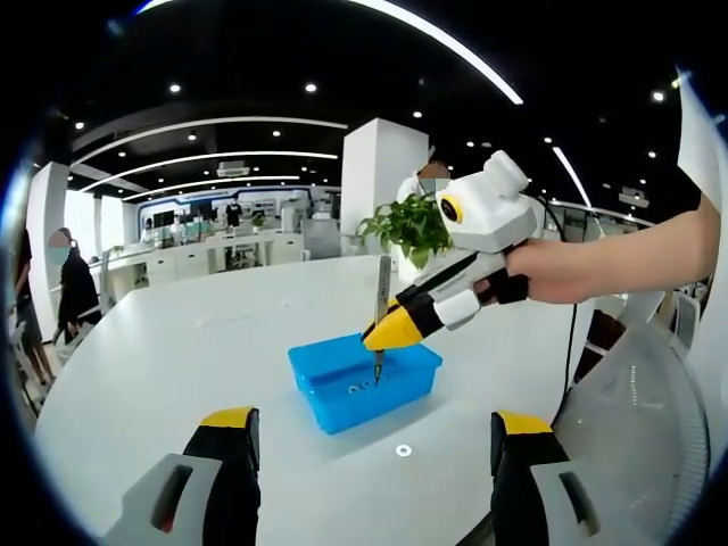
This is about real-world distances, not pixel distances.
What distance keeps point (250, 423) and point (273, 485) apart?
0.495ft

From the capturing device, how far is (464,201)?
171 mm

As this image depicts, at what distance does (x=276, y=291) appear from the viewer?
69.4 centimetres

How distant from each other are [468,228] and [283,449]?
281 millimetres

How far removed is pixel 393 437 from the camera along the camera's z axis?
0.762 ft

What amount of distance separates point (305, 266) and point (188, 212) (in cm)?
470.4

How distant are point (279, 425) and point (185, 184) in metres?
5.808

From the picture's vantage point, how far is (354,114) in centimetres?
265.9

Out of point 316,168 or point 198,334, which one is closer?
point 198,334

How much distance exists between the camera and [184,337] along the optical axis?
388 millimetres

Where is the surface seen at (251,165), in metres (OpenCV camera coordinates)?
(-2.609, -2.734, 4.006)

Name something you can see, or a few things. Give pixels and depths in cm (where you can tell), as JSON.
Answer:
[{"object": "metal tweezers", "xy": [381, 298]}, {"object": "white table", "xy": [172, 354]}, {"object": "potted plant", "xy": [410, 225], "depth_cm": 72.4}, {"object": "blue container", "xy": [364, 381]}]

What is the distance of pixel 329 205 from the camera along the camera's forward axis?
182.90 inches

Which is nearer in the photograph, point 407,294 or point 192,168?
point 407,294

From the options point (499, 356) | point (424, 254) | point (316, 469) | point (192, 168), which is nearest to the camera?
point (316, 469)

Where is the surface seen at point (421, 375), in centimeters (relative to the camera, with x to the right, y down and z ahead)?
(5.6, 9.9, 28.0)

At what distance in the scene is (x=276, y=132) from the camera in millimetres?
3095

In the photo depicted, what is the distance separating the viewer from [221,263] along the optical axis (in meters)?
3.622
